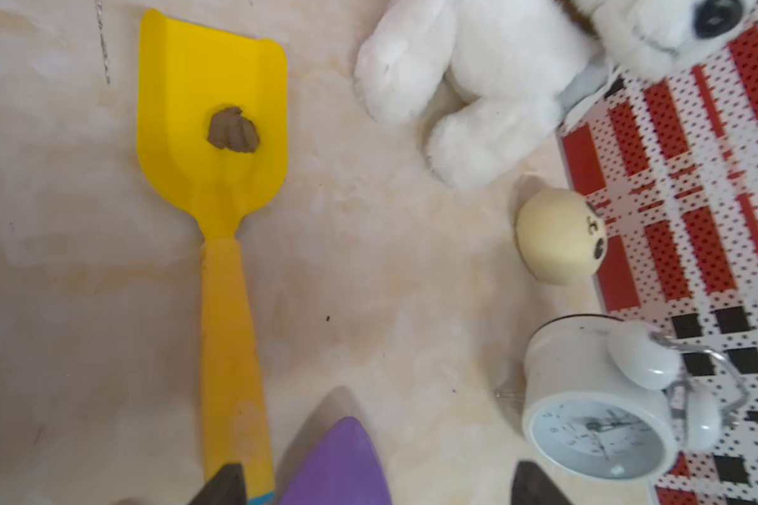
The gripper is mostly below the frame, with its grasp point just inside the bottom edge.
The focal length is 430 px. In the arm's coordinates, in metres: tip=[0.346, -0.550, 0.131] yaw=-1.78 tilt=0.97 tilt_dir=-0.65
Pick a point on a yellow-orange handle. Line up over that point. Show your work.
Yellow-orange handle: at (233, 395)
Spot straight below the gripper: (258, 459)
Offset right in the picture ≈ -0.011 m
Offset up in the picture ≈ 0.021 m
Picture right, in the arm's axes = (cos(yaw), sin(yaw)) = (cos(-1.78), sin(-1.78)) = (-0.208, -0.978)
Picture up, in the arm's axes = (-sin(yaw), cos(yaw)) = (0.978, -0.208)
Move = offset right × picture right + offset up × picture up = -0.011 × (-0.208, -0.978) + 0.021 × (0.978, -0.208) = (0.023, 0.006) m
New position = tip + move = (0.346, -0.550) + (0.023, 0.006) = (0.369, -0.544) m
Distance to move = √(0.023² + 0.006²) = 0.024 m
Lined up to begin with (within 0.02 m)? 0.024 ≥ 0.02, so no
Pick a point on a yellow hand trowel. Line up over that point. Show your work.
Yellow hand trowel: at (204, 69)
Spot straight below the gripper: (258, 459)
Offset right in the picture ≈ -0.041 m
Offset up in the picture ≈ 0.163 m
Picture right, in the arm's axes = (cos(yaw), sin(yaw)) = (cos(-1.78), sin(-1.78)) = (-0.208, -0.978)
Picture up, in the arm's axes = (-sin(yaw), cos(yaw)) = (0.978, -0.208)
Move = offset right × picture right + offset up × picture up = -0.041 × (-0.208, -0.978) + 0.163 × (0.978, -0.208) = (0.168, 0.006) m
New position = tip + move = (0.346, -0.550) + (0.168, 0.006) = (0.514, -0.544) m
Distance to move = √(0.168² + 0.006²) = 0.168 m
Lined up to begin with (within 0.02 m)? 0.168 ≥ 0.02, so no
